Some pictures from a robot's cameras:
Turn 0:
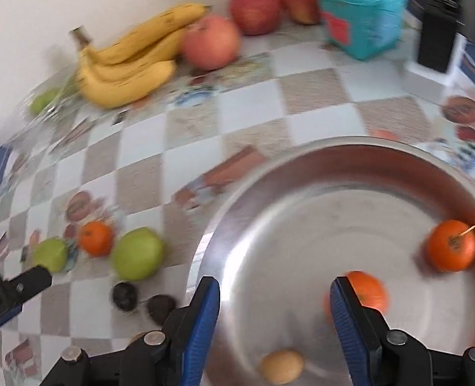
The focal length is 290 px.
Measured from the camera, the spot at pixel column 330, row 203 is 215 mm away.
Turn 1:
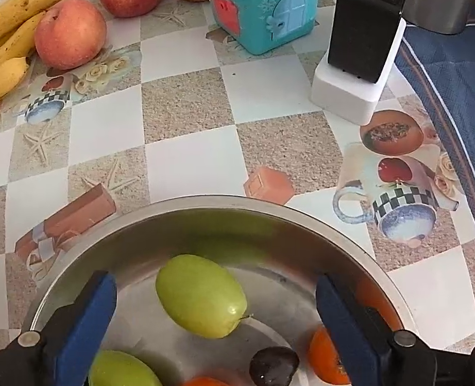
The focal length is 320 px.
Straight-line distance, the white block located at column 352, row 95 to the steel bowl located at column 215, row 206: 118 mm.
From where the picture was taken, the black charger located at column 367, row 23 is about 151 mm away.
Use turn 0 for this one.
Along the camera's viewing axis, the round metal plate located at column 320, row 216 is 213 mm out.
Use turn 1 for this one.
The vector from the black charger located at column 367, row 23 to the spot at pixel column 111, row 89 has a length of 207 mm.
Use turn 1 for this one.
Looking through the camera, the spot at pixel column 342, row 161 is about 206 mm away.
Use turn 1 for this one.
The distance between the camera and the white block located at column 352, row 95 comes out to 195 mm.
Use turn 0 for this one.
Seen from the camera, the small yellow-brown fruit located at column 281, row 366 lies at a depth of 159 mm.
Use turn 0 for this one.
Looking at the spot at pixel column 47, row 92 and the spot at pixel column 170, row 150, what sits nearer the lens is the spot at pixel column 170, row 150.
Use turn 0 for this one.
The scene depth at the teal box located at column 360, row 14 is 224 mm.
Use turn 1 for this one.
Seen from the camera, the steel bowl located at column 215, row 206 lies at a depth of 168 mm.
